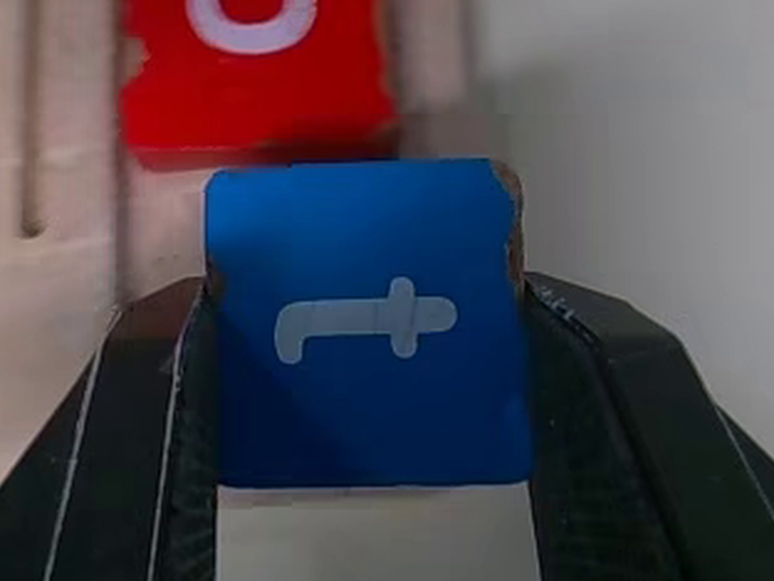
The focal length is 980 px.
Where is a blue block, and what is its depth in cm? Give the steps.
Position in the image: (367, 292)
Edges: (359, 163), (376, 486)
Size in the image = √((376 - 359)² + (486 - 163)²) = 323 px
Physical size ≈ 3.1 cm
Distance = focal length · physical size / size in the image = 980 · 3.1 / 323 = 9.4 cm
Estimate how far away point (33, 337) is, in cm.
13.7
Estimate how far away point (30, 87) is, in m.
0.145
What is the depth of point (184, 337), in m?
0.082
